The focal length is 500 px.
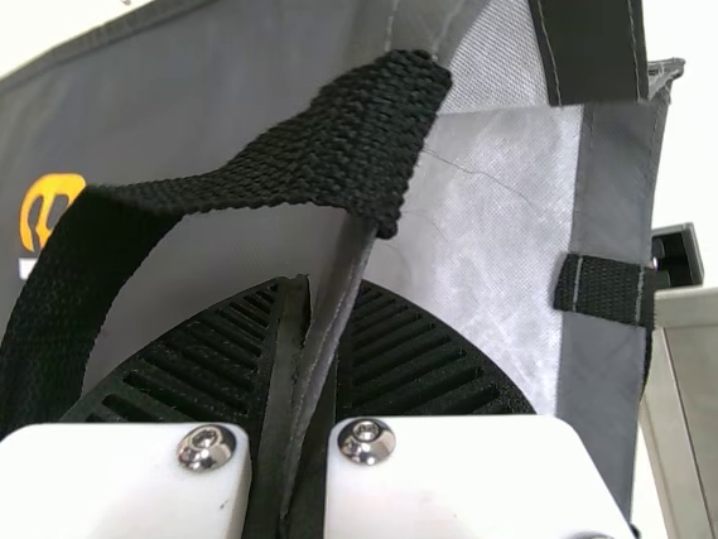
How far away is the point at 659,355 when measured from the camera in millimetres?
485

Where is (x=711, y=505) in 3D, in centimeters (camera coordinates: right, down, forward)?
(34.2, 22.9, 48.8)

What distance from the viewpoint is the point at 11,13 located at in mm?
487

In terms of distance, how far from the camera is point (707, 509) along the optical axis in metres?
0.49

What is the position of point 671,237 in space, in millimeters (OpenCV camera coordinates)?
(196, -20, 311)

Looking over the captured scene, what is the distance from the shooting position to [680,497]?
1.664ft

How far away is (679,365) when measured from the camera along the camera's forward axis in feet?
1.55

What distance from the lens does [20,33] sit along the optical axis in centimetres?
49.0

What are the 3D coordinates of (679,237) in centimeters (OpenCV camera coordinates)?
(20.0, -2.0, 30.9)

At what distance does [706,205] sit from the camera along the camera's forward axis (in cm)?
42.2

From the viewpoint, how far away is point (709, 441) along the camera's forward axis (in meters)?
0.47

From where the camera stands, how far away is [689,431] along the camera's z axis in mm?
486
